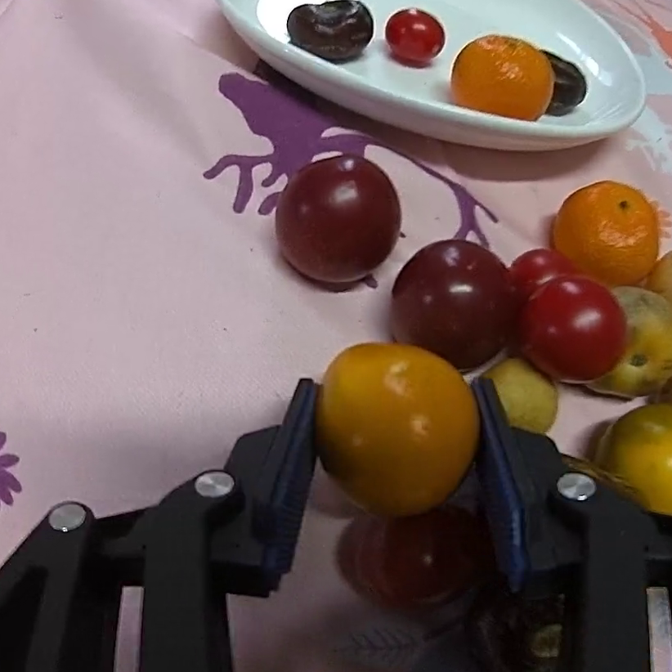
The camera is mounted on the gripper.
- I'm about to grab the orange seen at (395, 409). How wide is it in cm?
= 3.4
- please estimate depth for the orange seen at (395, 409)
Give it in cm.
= 9.7
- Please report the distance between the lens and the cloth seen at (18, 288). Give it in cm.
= 13.0
